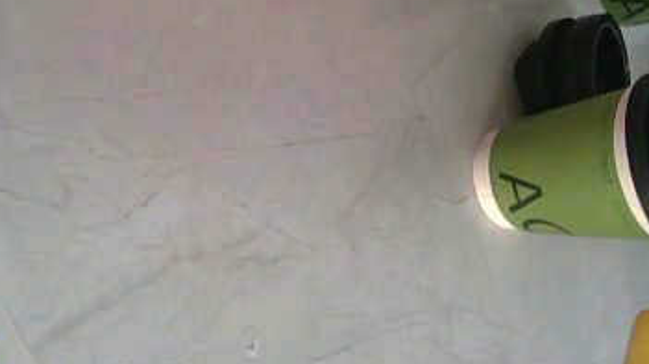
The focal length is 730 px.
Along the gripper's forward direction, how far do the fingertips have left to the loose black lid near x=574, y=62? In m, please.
0.328

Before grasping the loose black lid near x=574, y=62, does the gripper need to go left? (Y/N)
N

